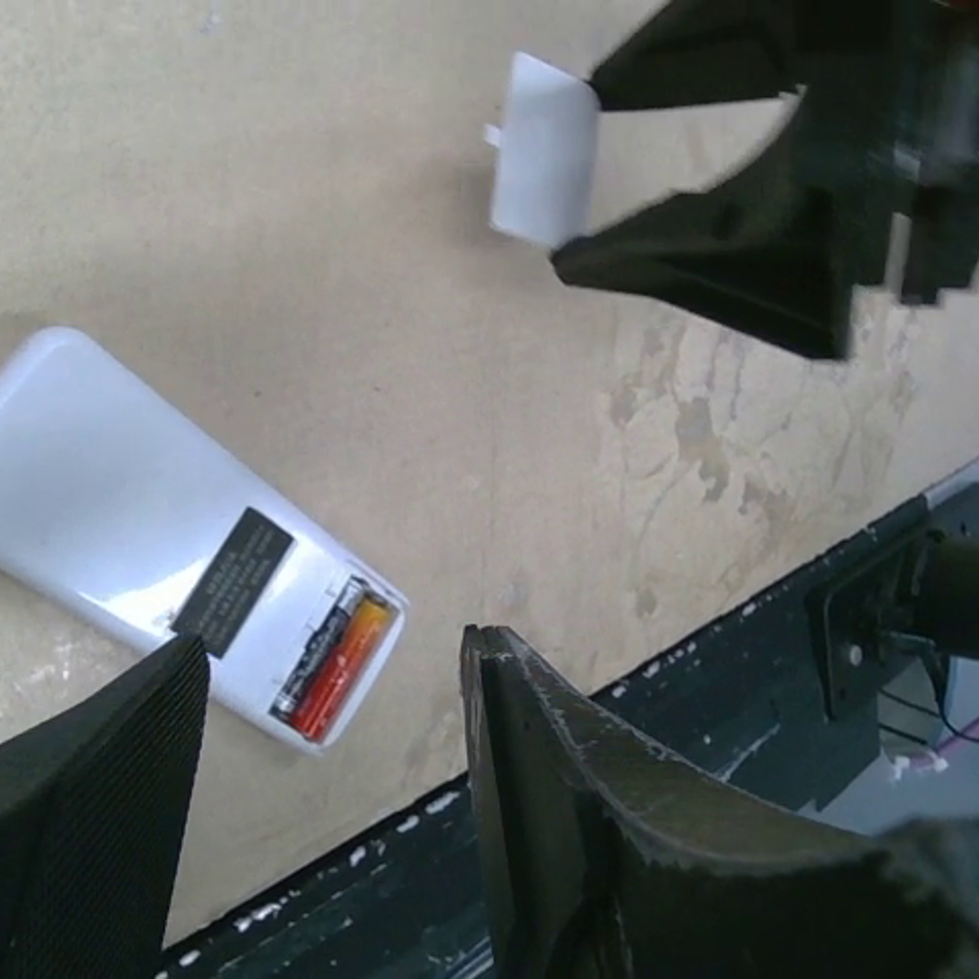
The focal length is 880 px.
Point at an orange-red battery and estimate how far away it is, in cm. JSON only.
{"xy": [370, 621], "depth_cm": 25.6}
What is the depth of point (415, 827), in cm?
28.7
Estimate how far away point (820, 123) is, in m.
0.145
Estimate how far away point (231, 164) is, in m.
0.232
